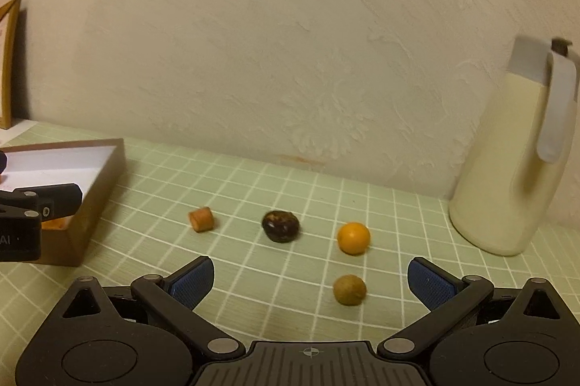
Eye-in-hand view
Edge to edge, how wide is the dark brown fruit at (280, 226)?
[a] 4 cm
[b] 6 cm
a

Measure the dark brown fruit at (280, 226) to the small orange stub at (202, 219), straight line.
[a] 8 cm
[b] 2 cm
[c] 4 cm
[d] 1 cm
a

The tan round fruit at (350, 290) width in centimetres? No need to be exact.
3 cm

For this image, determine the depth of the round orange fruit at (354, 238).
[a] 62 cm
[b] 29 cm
b

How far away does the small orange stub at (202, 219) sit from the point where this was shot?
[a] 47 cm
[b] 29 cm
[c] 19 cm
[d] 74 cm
b

